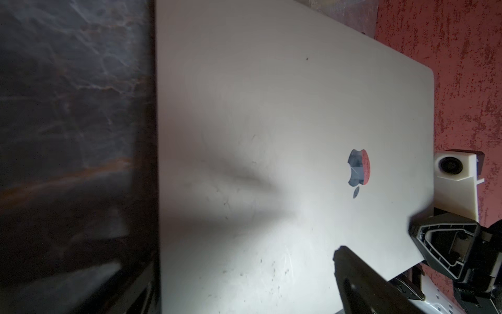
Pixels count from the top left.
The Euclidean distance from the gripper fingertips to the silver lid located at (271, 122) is 73 mm.
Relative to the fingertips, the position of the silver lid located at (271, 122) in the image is higher.
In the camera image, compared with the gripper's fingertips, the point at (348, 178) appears higher.
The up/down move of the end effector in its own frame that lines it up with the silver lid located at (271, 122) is 55 mm up.
